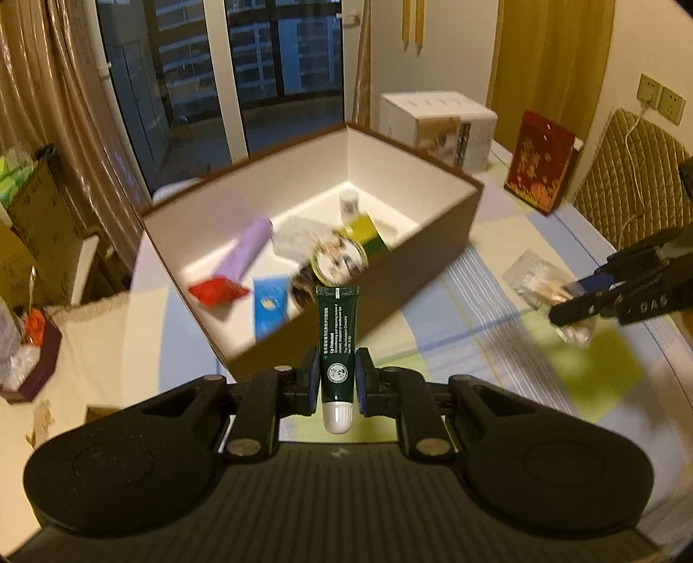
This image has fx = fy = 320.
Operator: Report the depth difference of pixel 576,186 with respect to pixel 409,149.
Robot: ~16.8 inches
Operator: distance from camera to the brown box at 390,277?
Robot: ~11.6 inches
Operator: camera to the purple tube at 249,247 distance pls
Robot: ~16.1 inches
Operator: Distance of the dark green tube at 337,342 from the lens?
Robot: ~5.2 inches
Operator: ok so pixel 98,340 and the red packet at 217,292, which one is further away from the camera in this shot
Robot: Pixel 98,340
